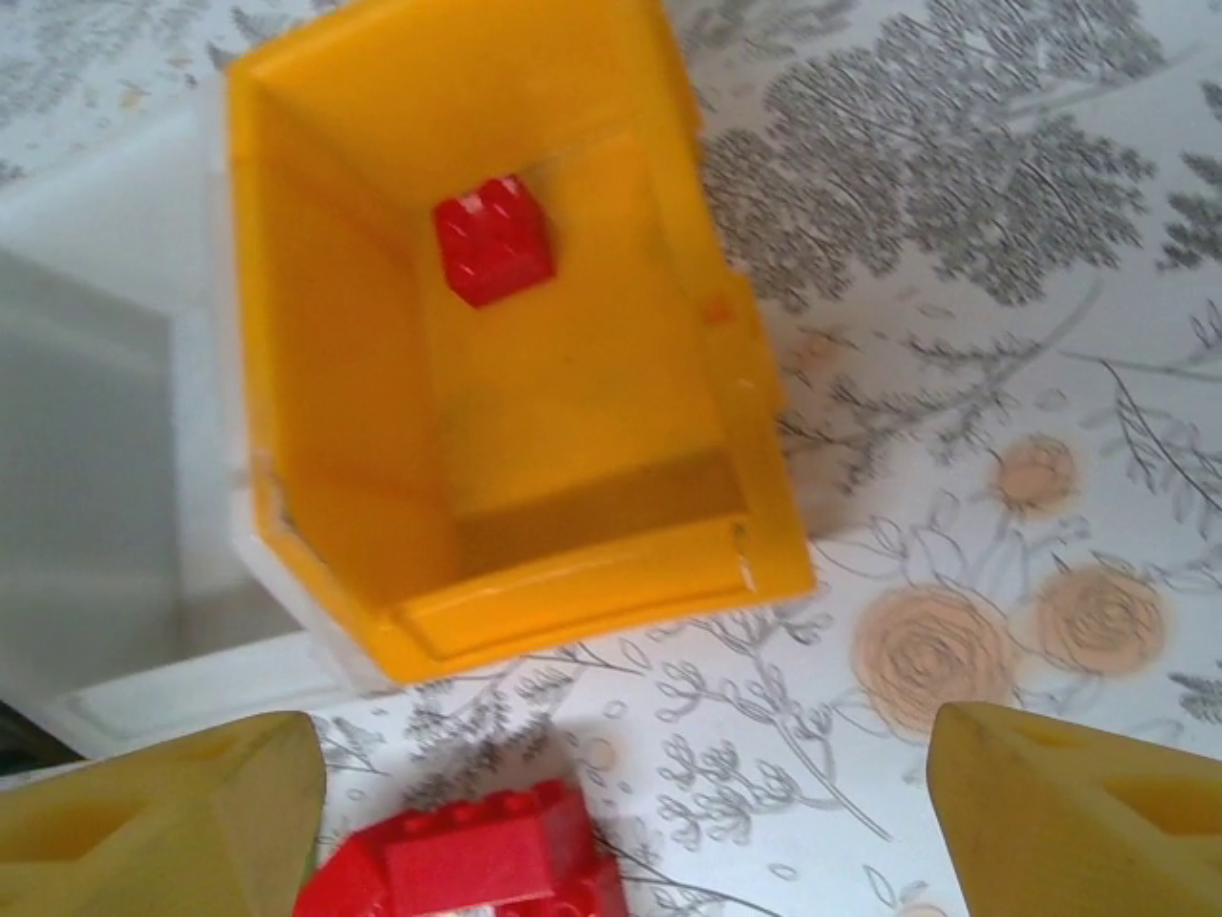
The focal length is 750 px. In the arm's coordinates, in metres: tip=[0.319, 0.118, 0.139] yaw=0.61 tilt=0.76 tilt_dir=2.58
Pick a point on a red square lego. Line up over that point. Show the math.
Red square lego: pixel (489, 228)
Spot straight below the gripper: (776, 687)
Gap right in the image ≈ -0.077 m
Gap up in the image ≈ 0.142 m
Image right, in the arm's axes = (cos(yaw), sin(yaw)) = (cos(0.61), sin(0.61)) = (0.820, 0.573)
Image up, in the arm's axes = (-sin(yaw), cos(yaw)) = (-0.573, 0.820)
Move = gap right × image right + gap up × image up = -0.077 × (0.820, 0.573) + 0.142 × (-0.573, 0.820) = (-0.145, 0.072) m
Target = tip + move = (0.319, 0.118) + (-0.145, 0.072) = (0.174, 0.190) m
Length of the move = √((-0.145)² + 0.072²) = 0.162 m
Lined up before moving (within 0.02 m)? 0.162 ≥ 0.02, so no
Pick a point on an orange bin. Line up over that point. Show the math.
Orange bin: pixel (537, 469)
Spot straight below the gripper: (776, 687)
Gap right in the image ≈ -0.070 m
Gap up in the image ≈ 0.067 m
Image right, in the arm's axes = (cos(yaw), sin(yaw)) = (cos(0.61), sin(0.61)) = (0.820, 0.573)
Image up, in the arm's axes = (-sin(yaw), cos(yaw)) = (-0.573, 0.820)
Move = gap right × image right + gap up × image up = -0.070 × (0.820, 0.573) + 0.067 × (-0.573, 0.820) = (-0.096, 0.015) m
Target = tip + move = (0.319, 0.118) + (-0.096, 0.015) = (0.223, 0.133) m
Length of the move = √((-0.096)² + 0.015²) = 0.097 m
Lined up before moving (within 0.02 m)? 0.097 ≥ 0.02, so no
